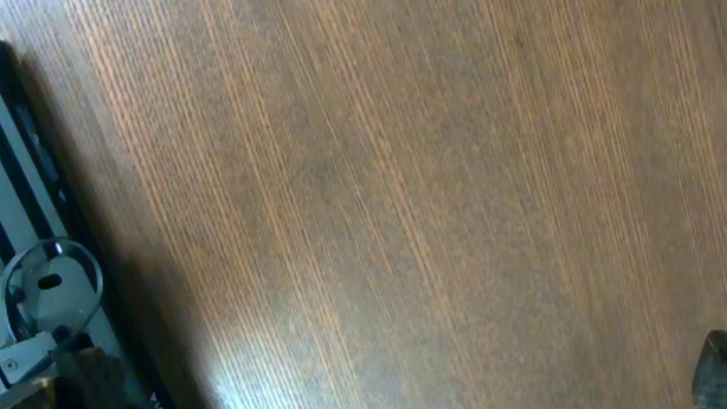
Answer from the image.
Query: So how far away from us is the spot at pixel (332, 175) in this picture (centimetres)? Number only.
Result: 27.5
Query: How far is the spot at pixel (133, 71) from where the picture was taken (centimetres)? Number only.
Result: 26.4
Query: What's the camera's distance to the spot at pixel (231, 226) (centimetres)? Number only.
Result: 28.0
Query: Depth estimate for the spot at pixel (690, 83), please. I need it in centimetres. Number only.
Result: 26.7
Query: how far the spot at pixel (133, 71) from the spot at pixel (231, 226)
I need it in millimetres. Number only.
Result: 88
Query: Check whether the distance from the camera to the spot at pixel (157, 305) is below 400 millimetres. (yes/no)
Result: yes
